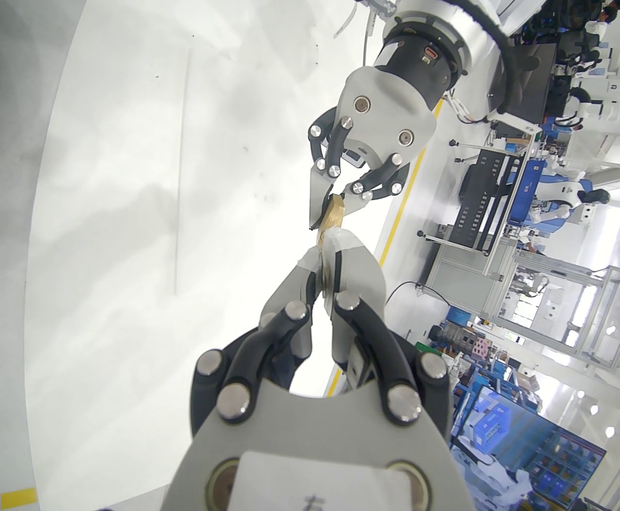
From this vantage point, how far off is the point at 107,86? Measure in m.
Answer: 0.196 meters
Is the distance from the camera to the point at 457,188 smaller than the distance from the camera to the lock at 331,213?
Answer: no
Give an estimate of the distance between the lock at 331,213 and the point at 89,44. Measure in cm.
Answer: 26.2 centimeters
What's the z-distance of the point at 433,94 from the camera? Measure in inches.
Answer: 6.7 inches
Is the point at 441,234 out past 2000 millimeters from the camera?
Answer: yes
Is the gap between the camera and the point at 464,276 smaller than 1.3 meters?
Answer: no
